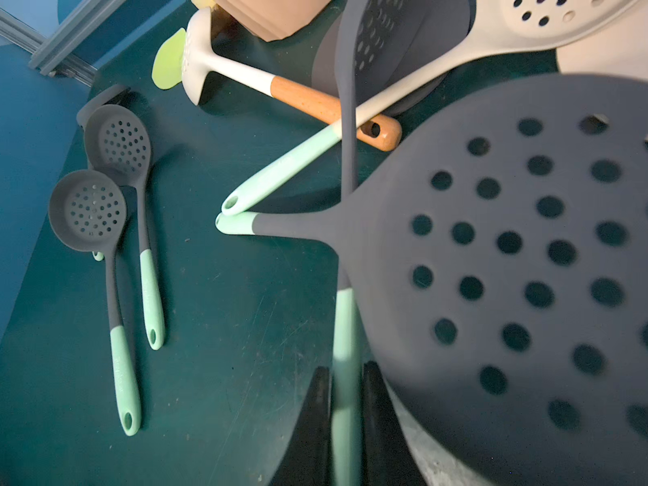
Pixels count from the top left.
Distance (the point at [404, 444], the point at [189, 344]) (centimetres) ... 25.5
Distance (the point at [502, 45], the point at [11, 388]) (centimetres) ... 73.4
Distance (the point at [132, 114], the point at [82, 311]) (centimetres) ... 26.2
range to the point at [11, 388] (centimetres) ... 45.2
